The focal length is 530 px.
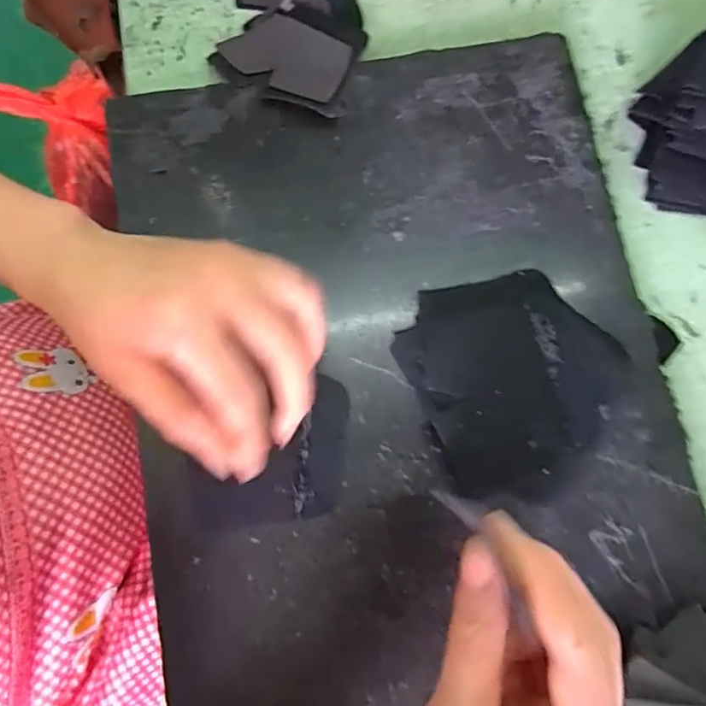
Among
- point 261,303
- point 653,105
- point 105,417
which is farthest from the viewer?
point 105,417

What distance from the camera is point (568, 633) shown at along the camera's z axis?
0.186 meters

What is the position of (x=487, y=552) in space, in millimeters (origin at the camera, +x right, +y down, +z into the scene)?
(49, 71, 205)

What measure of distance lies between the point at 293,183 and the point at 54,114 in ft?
2.488

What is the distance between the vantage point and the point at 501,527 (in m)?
0.204

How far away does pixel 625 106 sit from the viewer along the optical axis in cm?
35.1

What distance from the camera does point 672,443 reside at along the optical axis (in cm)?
31.0

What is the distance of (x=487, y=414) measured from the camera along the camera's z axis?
278mm

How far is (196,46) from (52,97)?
2.171ft

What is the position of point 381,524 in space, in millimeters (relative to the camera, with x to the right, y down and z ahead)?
(15, 89, 296)

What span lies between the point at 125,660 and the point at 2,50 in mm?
1463

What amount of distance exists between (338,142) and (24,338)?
0.865 ft

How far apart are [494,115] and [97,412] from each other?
1.094 feet

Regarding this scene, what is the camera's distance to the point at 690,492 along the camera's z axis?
1.007ft

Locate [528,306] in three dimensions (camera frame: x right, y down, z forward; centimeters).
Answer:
(9.2, -2.6, 28.2)

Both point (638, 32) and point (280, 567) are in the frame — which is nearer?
point (280, 567)

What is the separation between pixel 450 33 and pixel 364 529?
1.074ft

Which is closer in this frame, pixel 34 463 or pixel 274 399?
pixel 274 399

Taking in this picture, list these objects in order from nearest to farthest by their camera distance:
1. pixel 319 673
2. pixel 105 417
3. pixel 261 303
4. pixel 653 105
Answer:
1. pixel 261 303
2. pixel 319 673
3. pixel 653 105
4. pixel 105 417

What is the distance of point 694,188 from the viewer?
33.8 centimetres

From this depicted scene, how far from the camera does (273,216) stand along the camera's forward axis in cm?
30.5

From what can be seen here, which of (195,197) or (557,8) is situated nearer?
(195,197)

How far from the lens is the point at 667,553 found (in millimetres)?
302
